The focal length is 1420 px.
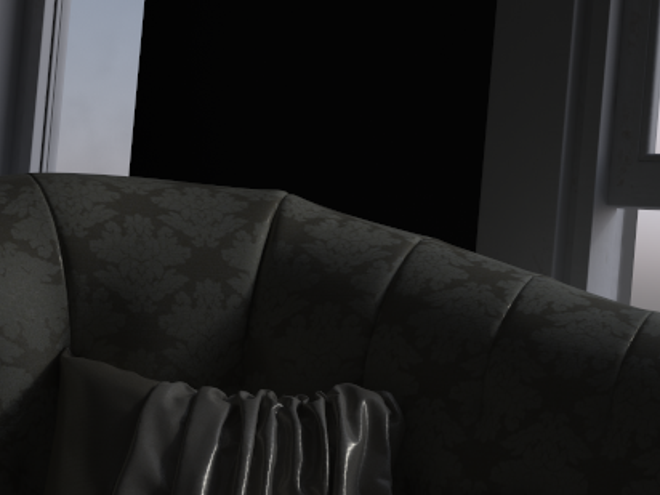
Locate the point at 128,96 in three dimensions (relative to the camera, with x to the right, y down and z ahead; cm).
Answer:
(-56, -43, 414)

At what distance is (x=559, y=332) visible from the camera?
2.11m

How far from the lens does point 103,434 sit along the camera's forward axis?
79.5 inches

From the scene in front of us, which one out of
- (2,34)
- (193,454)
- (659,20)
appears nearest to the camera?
(193,454)

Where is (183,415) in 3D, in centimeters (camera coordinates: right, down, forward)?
(-21, 24, 204)

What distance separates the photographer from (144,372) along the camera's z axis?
2.23 m

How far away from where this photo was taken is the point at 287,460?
1997mm

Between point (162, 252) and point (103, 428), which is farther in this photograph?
point (162, 252)

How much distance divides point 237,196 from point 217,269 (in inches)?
6.9

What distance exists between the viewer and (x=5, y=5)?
4.34m

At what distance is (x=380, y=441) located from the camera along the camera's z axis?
6.74 feet

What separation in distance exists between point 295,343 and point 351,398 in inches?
7.3

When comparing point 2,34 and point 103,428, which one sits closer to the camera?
point 103,428

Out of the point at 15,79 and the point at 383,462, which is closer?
the point at 383,462

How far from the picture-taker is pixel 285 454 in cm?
201

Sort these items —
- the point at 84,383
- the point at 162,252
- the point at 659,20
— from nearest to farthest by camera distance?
the point at 84,383
the point at 162,252
the point at 659,20

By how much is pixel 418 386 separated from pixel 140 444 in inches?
16.8

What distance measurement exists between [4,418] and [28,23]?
8.09 ft

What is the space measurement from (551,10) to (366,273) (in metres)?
0.77

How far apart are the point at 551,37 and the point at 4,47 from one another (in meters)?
2.13

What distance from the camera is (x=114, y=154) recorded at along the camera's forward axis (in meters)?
4.15

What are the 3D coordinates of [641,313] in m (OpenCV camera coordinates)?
(0.48, 0.10, 2.14)

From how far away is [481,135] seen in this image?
297 centimetres
